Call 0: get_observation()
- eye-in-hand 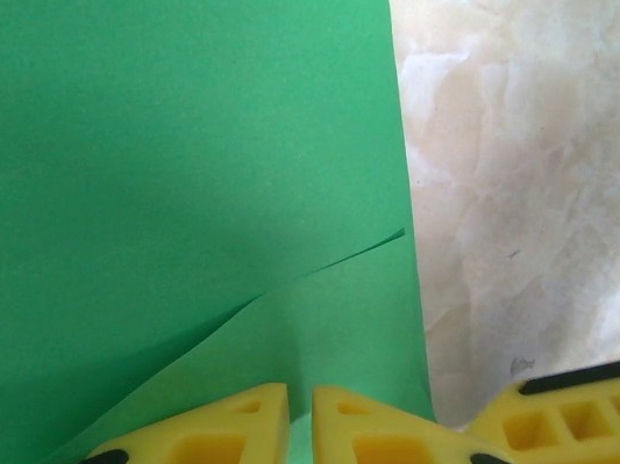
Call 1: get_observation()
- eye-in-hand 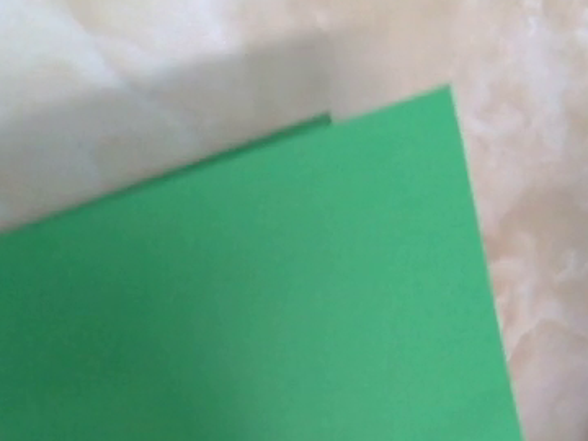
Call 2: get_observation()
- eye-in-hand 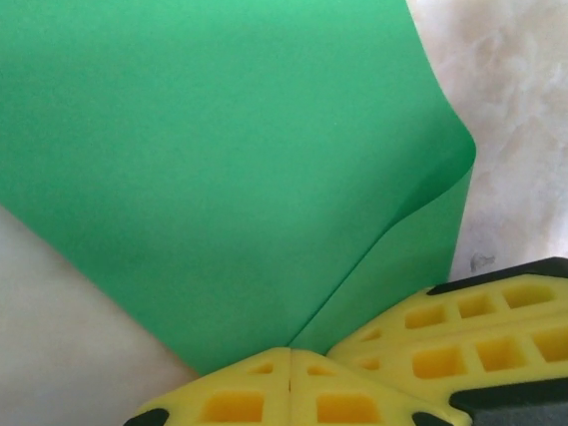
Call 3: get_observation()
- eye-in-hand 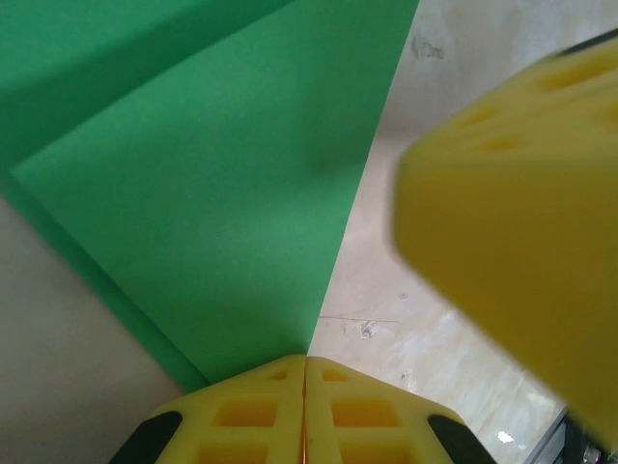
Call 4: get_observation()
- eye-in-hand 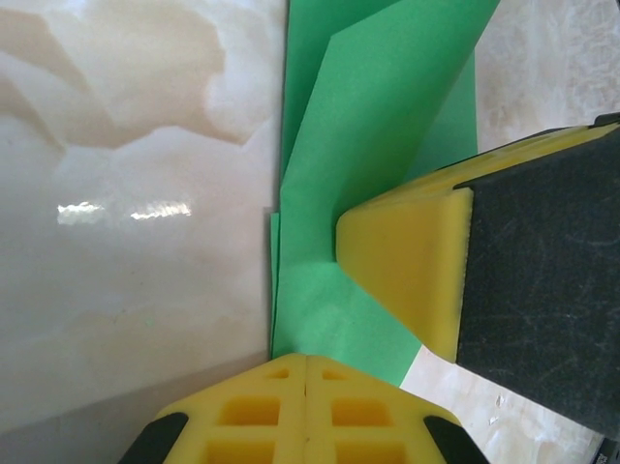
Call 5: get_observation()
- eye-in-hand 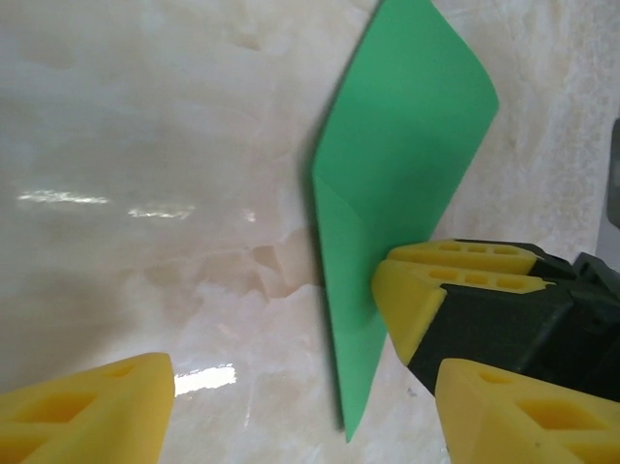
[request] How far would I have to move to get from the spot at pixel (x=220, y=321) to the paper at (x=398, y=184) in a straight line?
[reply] around 103 mm
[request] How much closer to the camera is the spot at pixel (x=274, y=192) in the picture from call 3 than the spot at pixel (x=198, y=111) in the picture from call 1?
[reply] 52 mm
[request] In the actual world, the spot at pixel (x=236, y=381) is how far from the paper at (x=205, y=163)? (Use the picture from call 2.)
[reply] around 42 mm
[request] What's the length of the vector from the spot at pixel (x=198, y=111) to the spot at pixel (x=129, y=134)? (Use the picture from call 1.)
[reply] around 15 mm
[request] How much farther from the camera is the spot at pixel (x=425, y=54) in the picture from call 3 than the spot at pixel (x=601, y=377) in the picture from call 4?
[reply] 41 mm
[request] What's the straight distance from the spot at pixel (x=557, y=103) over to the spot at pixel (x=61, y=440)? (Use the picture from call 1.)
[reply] around 167 mm
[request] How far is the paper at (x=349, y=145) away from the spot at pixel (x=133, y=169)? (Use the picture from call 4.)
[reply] around 55 mm
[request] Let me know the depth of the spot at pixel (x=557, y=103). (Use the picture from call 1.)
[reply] around 196 mm
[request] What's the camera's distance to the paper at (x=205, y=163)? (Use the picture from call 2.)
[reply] around 76 mm
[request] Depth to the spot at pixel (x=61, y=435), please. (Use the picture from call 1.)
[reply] around 97 mm
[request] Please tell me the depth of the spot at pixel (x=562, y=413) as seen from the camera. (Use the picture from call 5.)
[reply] around 70 mm
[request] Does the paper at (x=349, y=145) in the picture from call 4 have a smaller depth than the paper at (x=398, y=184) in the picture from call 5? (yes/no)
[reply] yes
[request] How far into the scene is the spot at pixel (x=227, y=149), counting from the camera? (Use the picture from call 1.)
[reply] around 134 mm
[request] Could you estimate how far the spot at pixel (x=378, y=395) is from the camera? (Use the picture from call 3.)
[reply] around 70 mm
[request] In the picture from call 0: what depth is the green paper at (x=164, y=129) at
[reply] around 68 mm
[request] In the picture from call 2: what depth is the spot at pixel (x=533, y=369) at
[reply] around 62 mm
